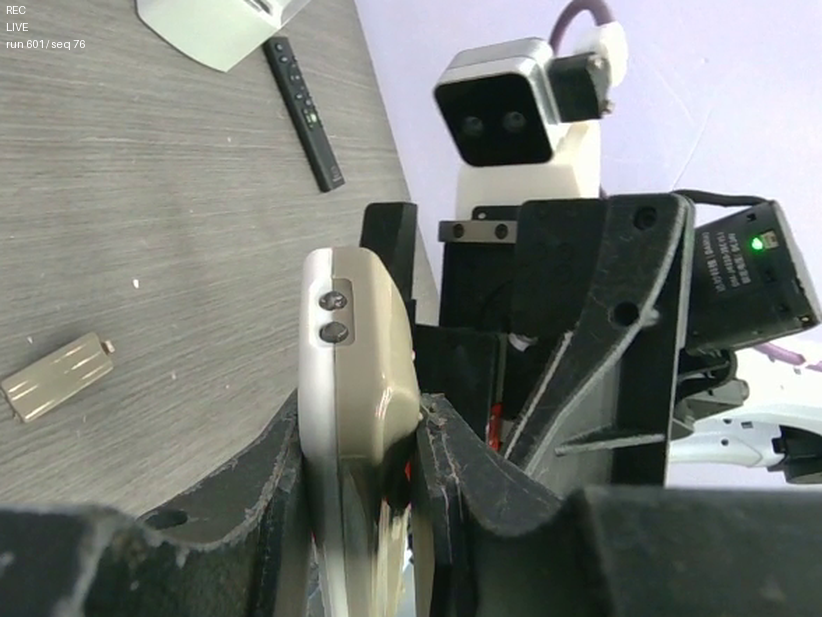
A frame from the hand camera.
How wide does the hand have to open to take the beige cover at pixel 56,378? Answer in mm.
About 25 mm.
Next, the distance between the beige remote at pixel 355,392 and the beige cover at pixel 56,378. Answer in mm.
About 264 mm.
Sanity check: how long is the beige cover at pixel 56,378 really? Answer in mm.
About 60 mm.
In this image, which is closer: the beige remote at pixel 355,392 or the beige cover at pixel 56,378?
The beige remote.
